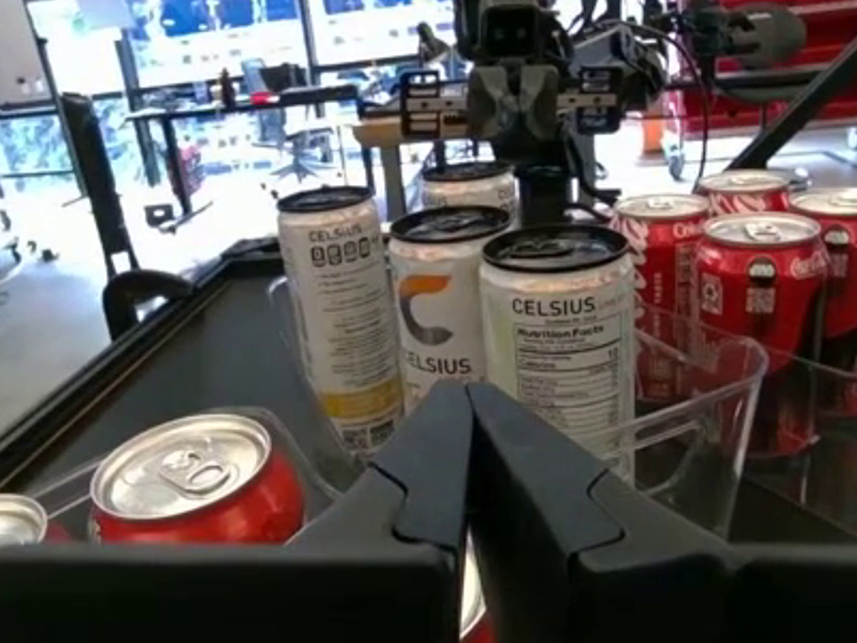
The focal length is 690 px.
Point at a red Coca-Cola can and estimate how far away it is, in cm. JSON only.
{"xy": [197, 483], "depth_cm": 23.0}
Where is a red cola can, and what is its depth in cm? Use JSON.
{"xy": [764, 255], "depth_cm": 35.5}
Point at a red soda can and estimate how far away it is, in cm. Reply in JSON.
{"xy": [740, 191], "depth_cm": 42.8}
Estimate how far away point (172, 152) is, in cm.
394.8
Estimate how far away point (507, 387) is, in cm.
30.1
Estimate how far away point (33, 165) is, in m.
4.064
